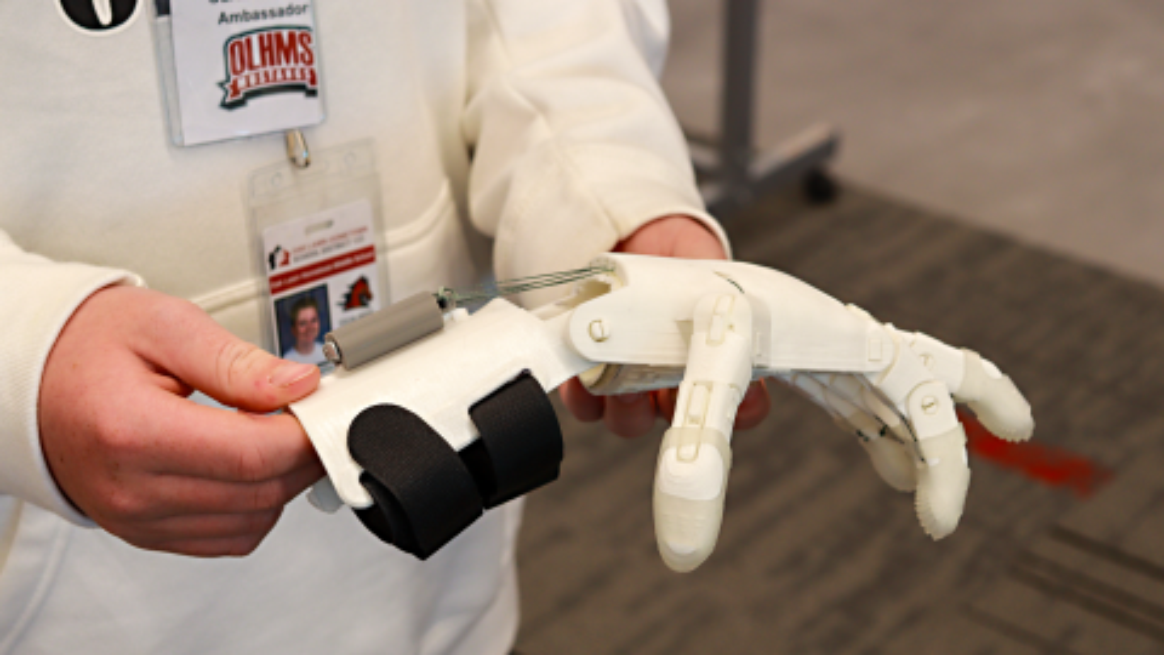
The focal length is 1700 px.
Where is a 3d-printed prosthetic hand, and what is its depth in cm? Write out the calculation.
Location: (634, 343)
Edge pixels: (292, 408), (1005, 379)
Apparent size = sqrt((1005 - 292)^2 + (408 - 379)^2) = 714 px
Actual size: about 28.7 cm
Depth = focal length * actual size / apparent size = 1700 * 28.7 / 714 = 68.3 cm
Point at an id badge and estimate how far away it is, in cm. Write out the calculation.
Location: (318, 248)
Edge pixels: (306, 362), (328, 149)
Apparent size = sqrt((328 - 306)^2 + (362 - 149)^2) = 214 px
Actual size: about 10.1 cm
Depth = focal length * actual size / apparent size = 1700 * 10.1 / 214 = 80.2 cm
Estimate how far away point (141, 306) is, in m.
0.646
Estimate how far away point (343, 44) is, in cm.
76.7
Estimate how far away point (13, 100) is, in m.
0.684
